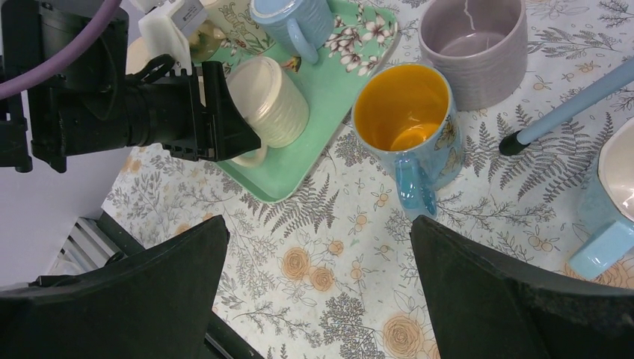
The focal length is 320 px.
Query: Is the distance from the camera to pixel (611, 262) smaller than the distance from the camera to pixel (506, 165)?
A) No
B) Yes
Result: B
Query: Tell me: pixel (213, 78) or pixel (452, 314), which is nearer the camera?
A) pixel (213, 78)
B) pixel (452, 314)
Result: B
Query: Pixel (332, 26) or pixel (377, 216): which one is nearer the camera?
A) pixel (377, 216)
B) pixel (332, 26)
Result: A
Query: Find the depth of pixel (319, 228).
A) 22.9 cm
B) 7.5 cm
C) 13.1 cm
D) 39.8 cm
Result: D
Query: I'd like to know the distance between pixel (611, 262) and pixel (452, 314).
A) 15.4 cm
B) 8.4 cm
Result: A
